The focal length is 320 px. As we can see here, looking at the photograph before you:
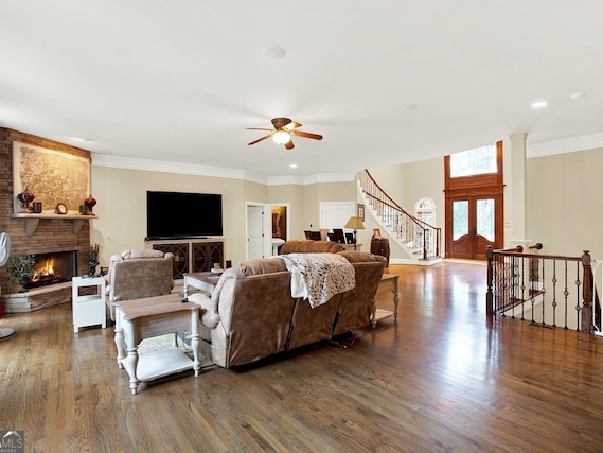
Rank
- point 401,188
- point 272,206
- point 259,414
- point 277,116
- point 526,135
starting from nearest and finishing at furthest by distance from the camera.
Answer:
point 259,414 → point 277,116 → point 526,135 → point 272,206 → point 401,188

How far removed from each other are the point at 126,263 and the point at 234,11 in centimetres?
348

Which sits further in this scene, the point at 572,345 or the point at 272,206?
the point at 272,206

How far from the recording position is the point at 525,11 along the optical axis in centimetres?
225

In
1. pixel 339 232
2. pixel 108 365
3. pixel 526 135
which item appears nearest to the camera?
pixel 108 365

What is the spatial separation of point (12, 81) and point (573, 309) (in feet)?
28.8

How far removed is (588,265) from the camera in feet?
13.1

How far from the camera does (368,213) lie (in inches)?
389

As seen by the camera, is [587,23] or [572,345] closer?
[587,23]

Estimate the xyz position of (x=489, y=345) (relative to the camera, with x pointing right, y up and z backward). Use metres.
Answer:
(2.10, -1.33, -3.61)

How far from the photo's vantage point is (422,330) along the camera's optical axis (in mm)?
4112

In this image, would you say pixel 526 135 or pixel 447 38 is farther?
pixel 526 135

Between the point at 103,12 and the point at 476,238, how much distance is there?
11.5 m

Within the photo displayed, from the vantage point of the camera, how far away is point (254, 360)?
9.96 feet

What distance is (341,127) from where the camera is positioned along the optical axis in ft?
16.3

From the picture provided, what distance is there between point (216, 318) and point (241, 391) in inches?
25.4

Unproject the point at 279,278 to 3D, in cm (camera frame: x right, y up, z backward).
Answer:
(-21, -47, -290)

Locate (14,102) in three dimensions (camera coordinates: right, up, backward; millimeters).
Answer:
(-3473, 1499, -3786)

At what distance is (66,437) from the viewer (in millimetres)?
2022

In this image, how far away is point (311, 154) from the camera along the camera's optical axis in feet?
22.3

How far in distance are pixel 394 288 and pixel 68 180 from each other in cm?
605

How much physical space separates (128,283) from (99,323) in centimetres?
63

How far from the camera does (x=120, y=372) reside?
116 inches
